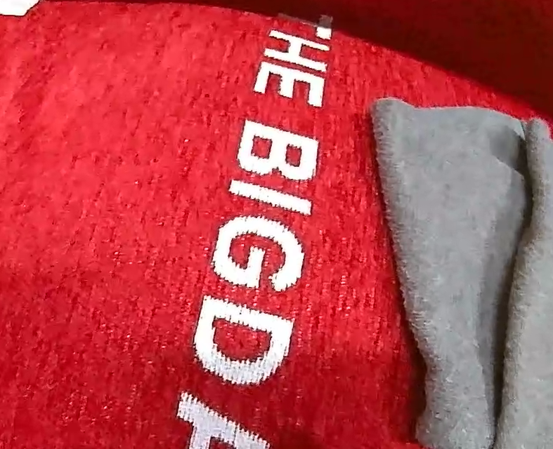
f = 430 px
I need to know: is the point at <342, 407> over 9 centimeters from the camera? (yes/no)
yes
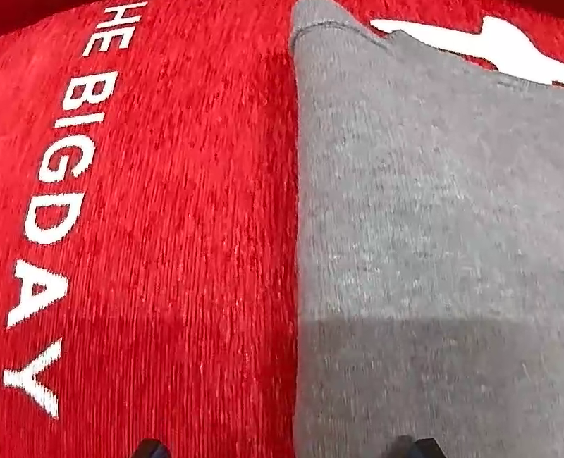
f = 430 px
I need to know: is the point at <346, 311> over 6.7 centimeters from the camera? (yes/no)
yes
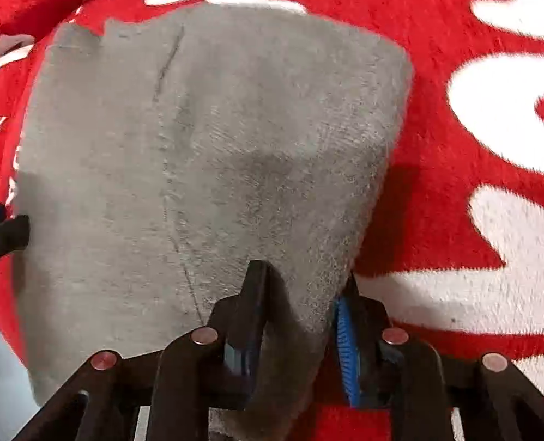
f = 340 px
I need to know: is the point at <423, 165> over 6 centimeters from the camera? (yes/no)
yes
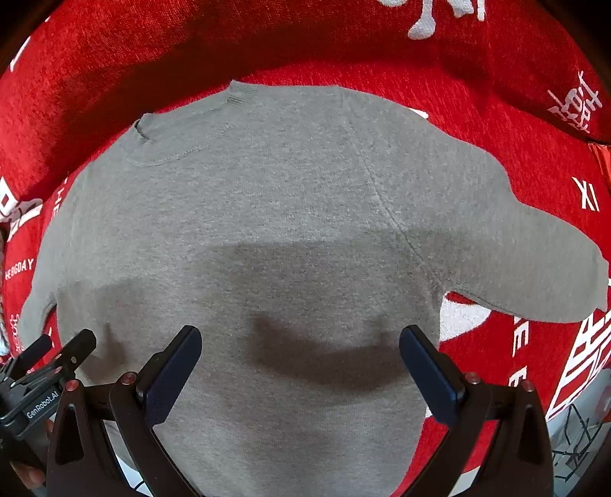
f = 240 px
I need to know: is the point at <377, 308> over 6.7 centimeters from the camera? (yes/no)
yes
